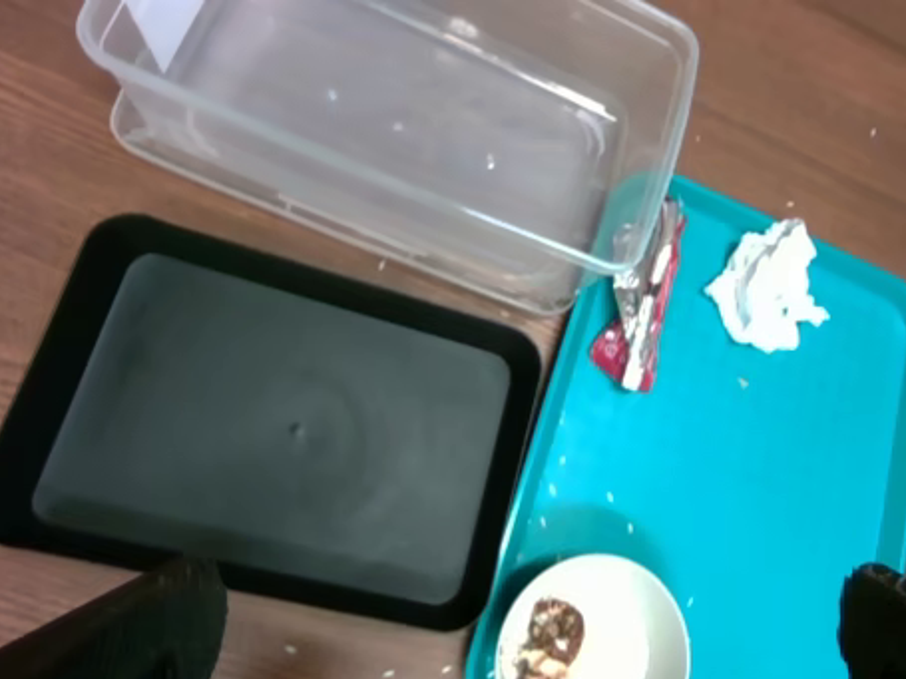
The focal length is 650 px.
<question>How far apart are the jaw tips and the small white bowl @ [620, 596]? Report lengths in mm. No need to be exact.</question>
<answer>about 341 millimetres</answer>
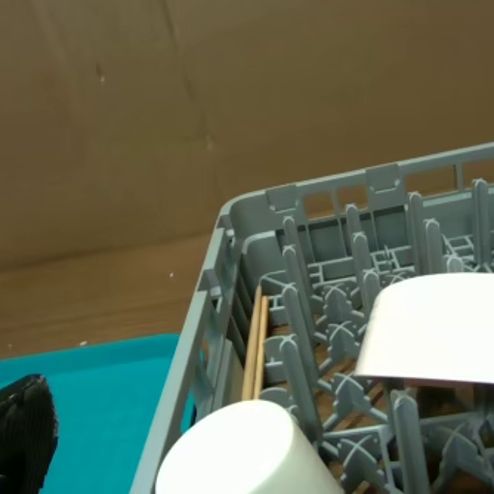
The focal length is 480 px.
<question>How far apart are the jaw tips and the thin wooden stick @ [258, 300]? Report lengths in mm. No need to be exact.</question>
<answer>about 331 millimetres</answer>
